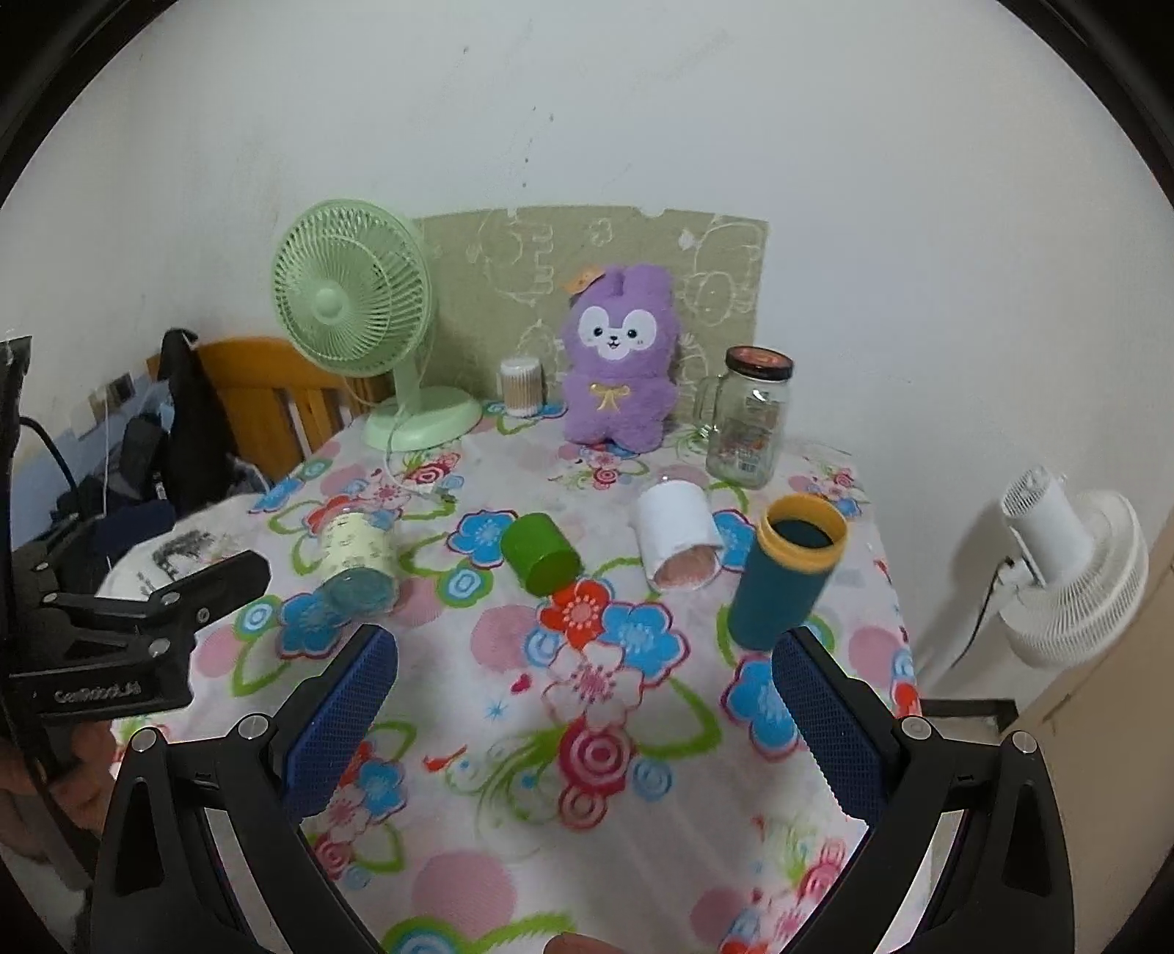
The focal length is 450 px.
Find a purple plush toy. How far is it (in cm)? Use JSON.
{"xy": [621, 329], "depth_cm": 47.8}
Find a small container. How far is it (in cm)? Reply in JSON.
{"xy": [797, 574], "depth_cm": 24.5}
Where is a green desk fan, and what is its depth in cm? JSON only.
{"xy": [352, 286], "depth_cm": 37.9}
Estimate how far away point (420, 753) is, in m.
0.240
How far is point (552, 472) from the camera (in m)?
0.495
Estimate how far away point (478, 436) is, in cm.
56.7
